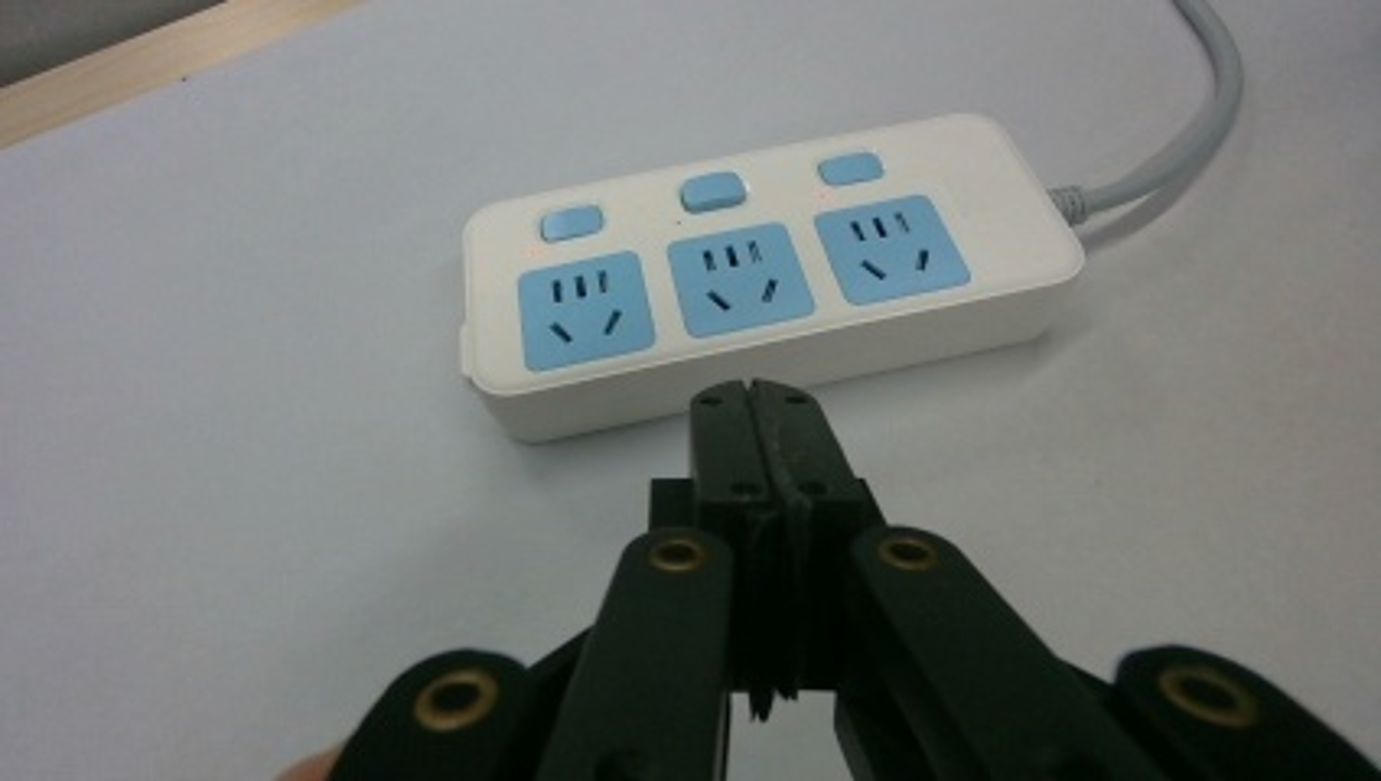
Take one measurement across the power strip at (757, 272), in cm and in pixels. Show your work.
True span ~ 17.1 cm
Edge pixels: (459, 334), (1056, 211)
Span in pixels = sqrt((1056 - 459)**2 + (334 - 211)**2) = 610 px
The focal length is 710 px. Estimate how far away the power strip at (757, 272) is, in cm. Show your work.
Depth = focal length * true span / span in pixels = 710 * 17.1 / 610 = 19.9 cm
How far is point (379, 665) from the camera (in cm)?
17.3
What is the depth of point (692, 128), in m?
0.271
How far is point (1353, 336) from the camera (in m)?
0.206
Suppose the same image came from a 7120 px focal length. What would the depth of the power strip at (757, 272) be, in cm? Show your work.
Depth = focal length * true span / span in pixels = 7120 * 17.1 / 610 = 199.6 cm
